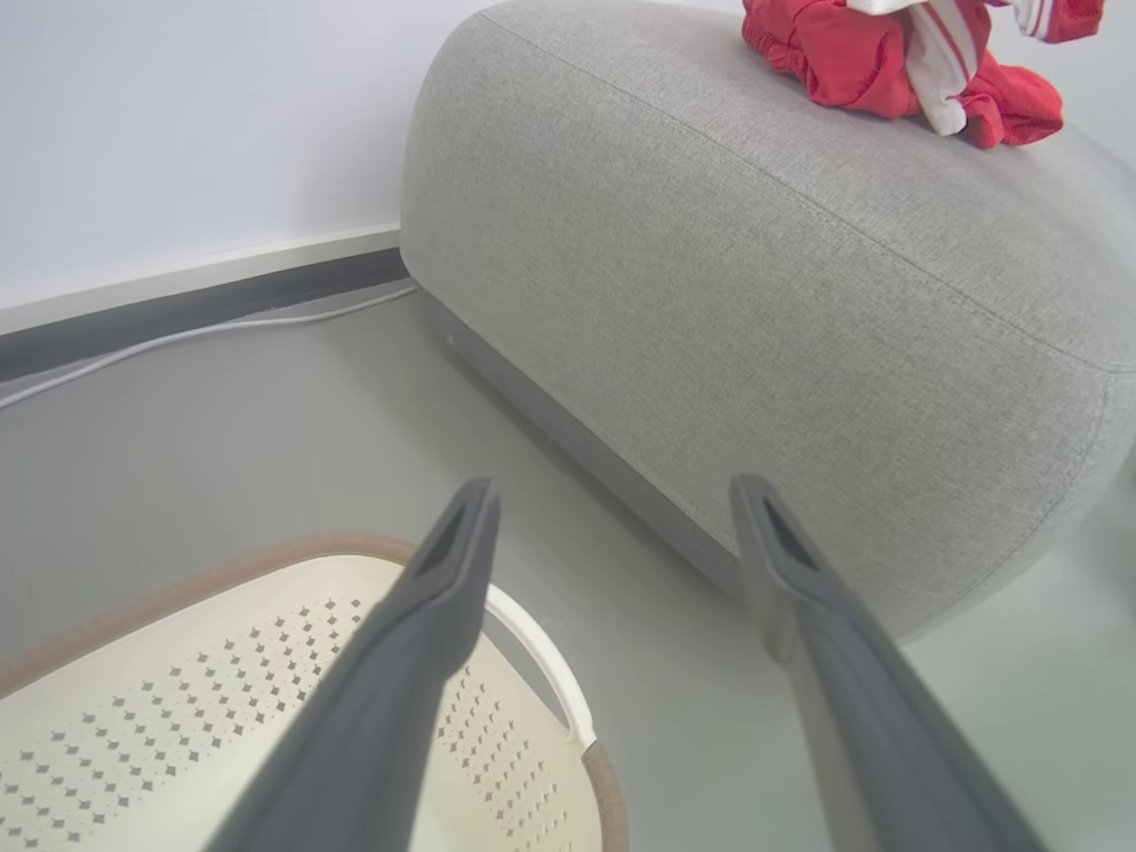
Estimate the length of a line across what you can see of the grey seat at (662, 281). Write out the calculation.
Actual size ≈ 52.8 cm
Edge pixels: (405, 195), (1130, 439)
Size in pixels = √((1130 - 405)² + (439 - 195)²) = 765 px
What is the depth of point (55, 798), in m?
0.249
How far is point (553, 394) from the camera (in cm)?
45.7
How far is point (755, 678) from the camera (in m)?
0.472
